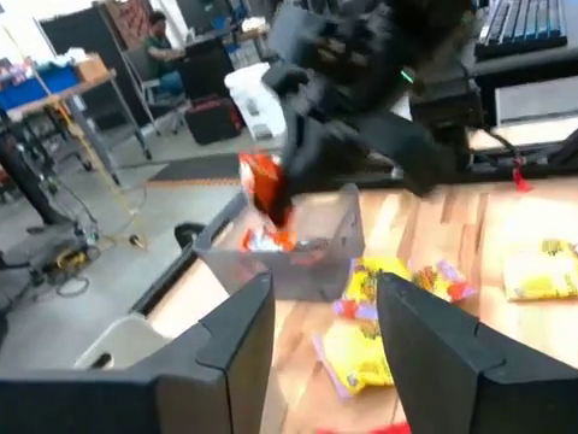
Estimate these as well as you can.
**Along the tool's pointing axis, how far past the tip is the packet at (548, 270) in inches? No need to be exact. Answer in a sentence.**
In the pointing direction, the distance still to close between the jaws and the packet at (548, 270) is 10 inches.

**is the packet at (548, 270) left of the jaws
(yes/no)**
no

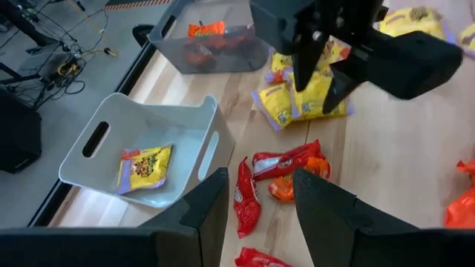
**Along the tool's pointing axis, how far past the tip is the white tray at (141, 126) in inches? No need to be exact. Answer in a sentence.**
In the pointing direction, the distance still to close between the jaws and the white tray is 11 inches.

**is the white tray left of the jaws
(yes/no)**
yes

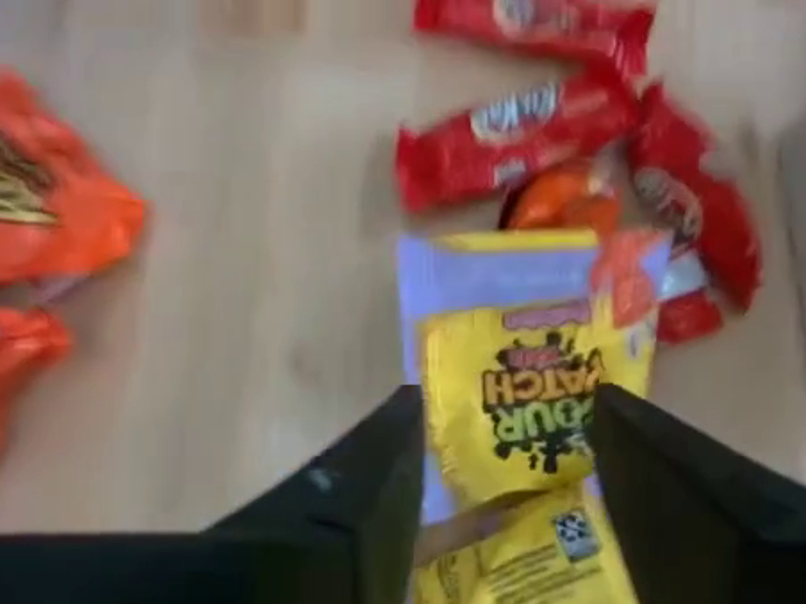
**Along the tool's pointing axis, how far past the tip is the orange candy packet at (4, 179) in inches? No need to be exact. Answer in a sentence.**
In the pointing direction, the distance still to close between the jaws and the orange candy packet at (4, 179) is 3 inches.

**is the red packet at (551, 123) left of the jaws
(yes/no)**
no

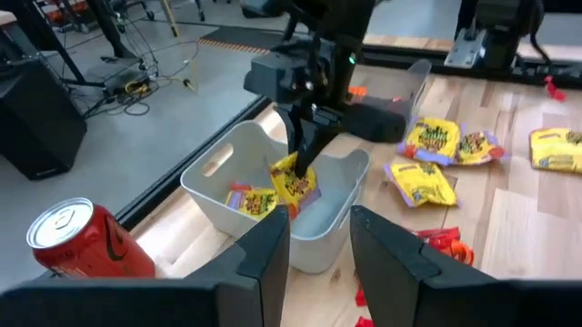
**Along the tool's pointing axis, how far past the tip is the packet at (419, 180) in inches? No need to be exact. Answer in a sentence.**
In the pointing direction, the distance still to close between the jaws and the packet at (419, 180) is 10 inches.

**is the packet at (419, 180) left of the jaws
(yes/no)**
no

